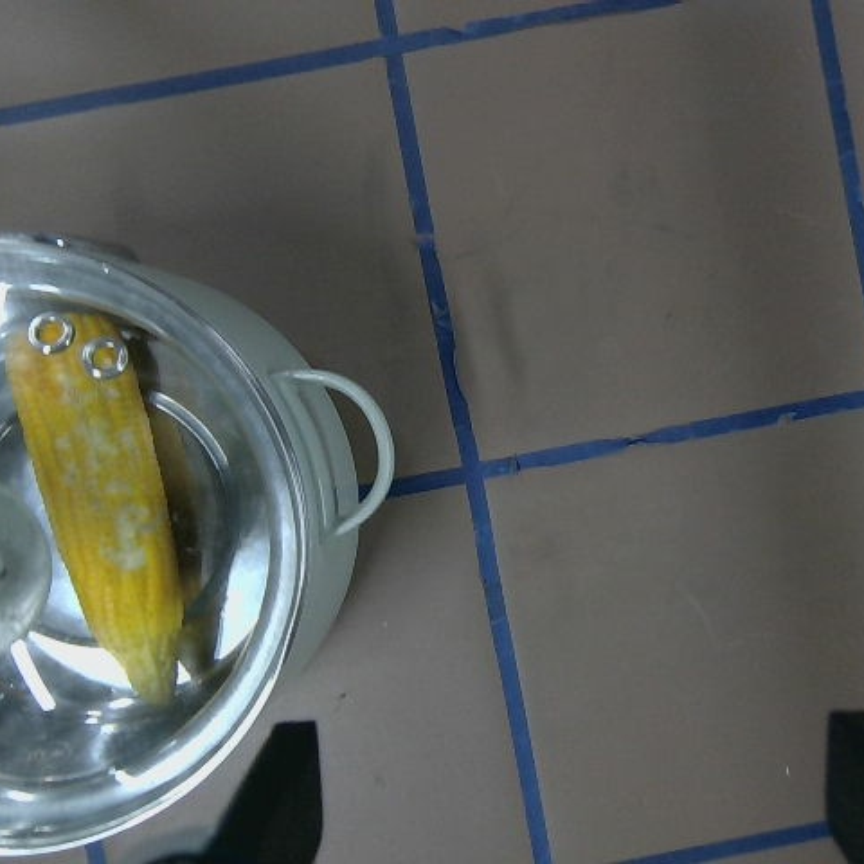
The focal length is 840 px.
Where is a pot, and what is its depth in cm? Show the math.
Position in the image: (47, 751)
Endpoints: (160, 272), (160, 809)
Span in pixels = 809 - 272 = 537 px
Physical span ≈ 21.3 cm
Depth = focal length * physical span / span in pixels = 840 * 21.3 / 537 = 33.3 cm
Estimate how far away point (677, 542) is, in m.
0.465
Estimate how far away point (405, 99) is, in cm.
45.4
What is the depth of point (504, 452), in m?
0.461
